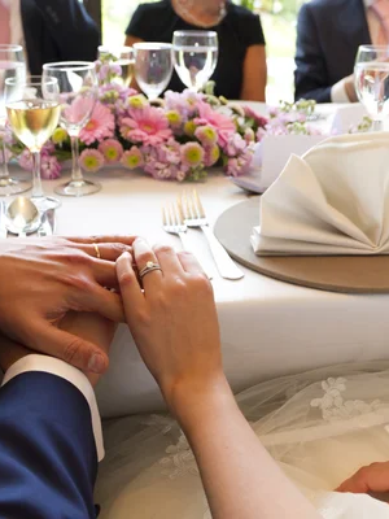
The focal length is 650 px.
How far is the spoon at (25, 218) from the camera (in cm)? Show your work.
Edge pixels: (23, 195), (23, 237)
Real span parallel to the image plane ≈ 6.1 cm
Span in the image = 237 − 195 = 42 px
Depth = focal length × real span / span in the image = 650 × 6.1 / 42 = 94.4 cm
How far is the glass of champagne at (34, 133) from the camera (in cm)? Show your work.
Edge pixels: (31, 77), (43, 211)
Real span parallel to the image plane ≈ 20.2 cm
Span in the image = √((43 − 31)² + (211 − 77)²) = 135 px
Depth = focal length × real span / span in the image = 650 × 20.2 / 135 = 97.3 cm
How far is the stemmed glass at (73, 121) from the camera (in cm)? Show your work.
Edge pixels: (67, 61), (82, 196)
Real span parallel to the image plane ≈ 21.0 cm
Span in the image = √((82 − 67)² + (196 − 61)²) = 136 px
Depth = focal length × real span / span in the image = 650 × 21.0 / 136 = 100.4 cm
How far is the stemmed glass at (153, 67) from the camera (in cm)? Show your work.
Edge pixels: (152, 42), (152, 100)
Real span parallel to the image plane ≈ 13.0 cm
Span in the image = 100 − 42 = 58 px
Depth = focal length × real span / span in the image = 650 × 13.0 / 58 = 145.7 cm
